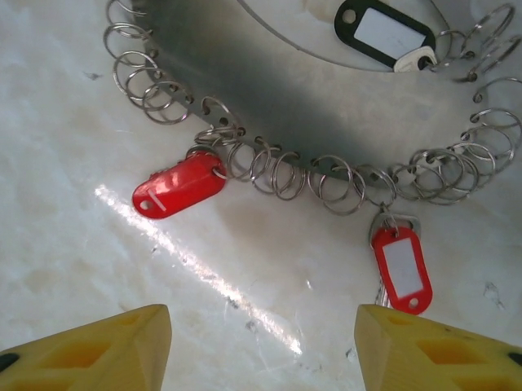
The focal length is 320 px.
Operator: To push the labelled red key at column 401, row 269 toward the plain red key at column 179, row 186, should I put my hand on the left or right side of the labelled red key at column 401, row 269, as seen from the camera?
Options: right | left
Robot: right
Operator: If you had to point to where the labelled red key at column 401, row 269 is, would you point right or left of centre?
Options: left | right
Robot: right
Operator: If this photo were flipped horizontally, left to right, would the loose links at column 325, row 181 be on the right or left side of the plain red key at column 179, row 186?
Options: left | right
Robot: left
